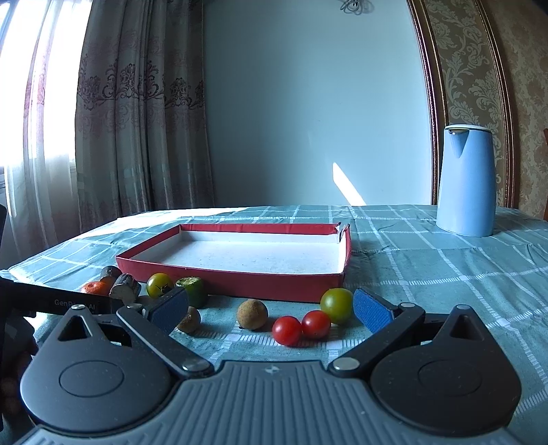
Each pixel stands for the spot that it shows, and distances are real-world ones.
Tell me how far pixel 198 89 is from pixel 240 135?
431 mm

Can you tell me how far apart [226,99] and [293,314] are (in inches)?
55.59

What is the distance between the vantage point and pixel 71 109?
71.0 centimetres

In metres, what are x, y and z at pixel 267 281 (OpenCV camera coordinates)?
(-0.004, 0.057, 0.266)

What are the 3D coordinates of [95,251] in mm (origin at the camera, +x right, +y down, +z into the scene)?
(-378, 50, 456)

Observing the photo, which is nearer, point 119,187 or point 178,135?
point 119,187

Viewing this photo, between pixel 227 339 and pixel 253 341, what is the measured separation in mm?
25

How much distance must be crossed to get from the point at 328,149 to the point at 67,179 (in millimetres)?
1195

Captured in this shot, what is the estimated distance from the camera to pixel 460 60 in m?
0.687

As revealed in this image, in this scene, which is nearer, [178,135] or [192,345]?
[192,345]

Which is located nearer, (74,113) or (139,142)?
(74,113)

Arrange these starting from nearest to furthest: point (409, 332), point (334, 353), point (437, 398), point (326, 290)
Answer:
point (437, 398)
point (409, 332)
point (334, 353)
point (326, 290)

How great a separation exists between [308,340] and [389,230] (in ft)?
1.171

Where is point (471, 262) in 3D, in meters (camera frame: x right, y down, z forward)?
(0.300, 0.052, 0.296)

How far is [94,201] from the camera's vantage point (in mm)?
935

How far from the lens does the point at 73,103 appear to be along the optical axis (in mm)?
707

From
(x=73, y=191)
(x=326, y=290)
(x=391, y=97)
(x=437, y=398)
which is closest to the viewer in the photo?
(x=437, y=398)

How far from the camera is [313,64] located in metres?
1.094

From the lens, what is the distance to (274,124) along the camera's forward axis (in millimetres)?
1268

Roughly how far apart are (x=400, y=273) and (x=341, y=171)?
946 mm

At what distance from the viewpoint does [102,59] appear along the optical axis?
0.804 m

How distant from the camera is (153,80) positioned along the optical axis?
1014mm

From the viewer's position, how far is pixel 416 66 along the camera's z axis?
0.855 m
